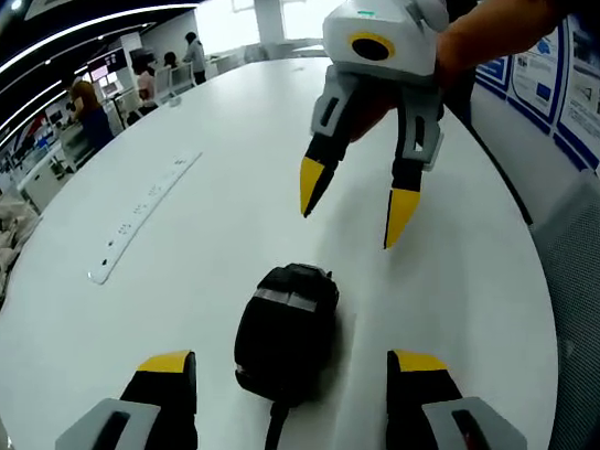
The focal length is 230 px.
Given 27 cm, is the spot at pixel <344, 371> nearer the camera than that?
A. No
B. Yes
B
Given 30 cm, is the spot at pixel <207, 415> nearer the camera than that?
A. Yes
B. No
A
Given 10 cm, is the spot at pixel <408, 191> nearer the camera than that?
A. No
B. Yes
A
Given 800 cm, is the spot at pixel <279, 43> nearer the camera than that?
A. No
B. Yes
B
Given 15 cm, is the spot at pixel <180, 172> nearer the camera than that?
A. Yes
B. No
B
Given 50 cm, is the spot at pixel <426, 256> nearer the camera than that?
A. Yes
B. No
A
